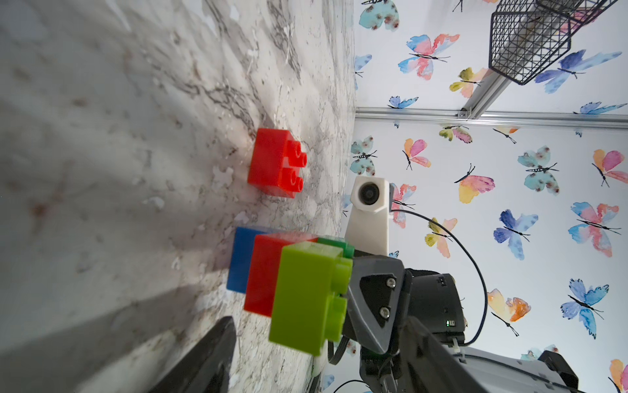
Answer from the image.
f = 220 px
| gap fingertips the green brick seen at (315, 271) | 3 centimetres |
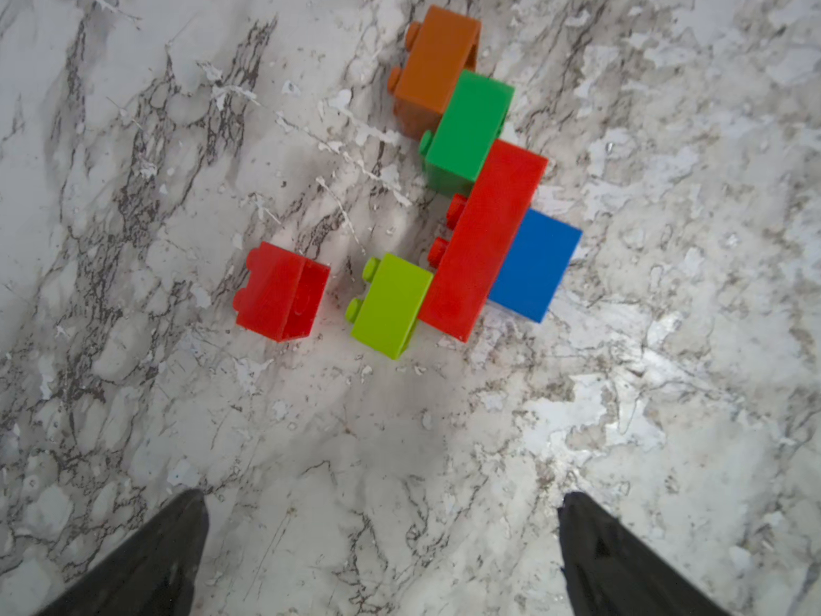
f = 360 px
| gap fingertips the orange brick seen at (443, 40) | 14 centimetres |
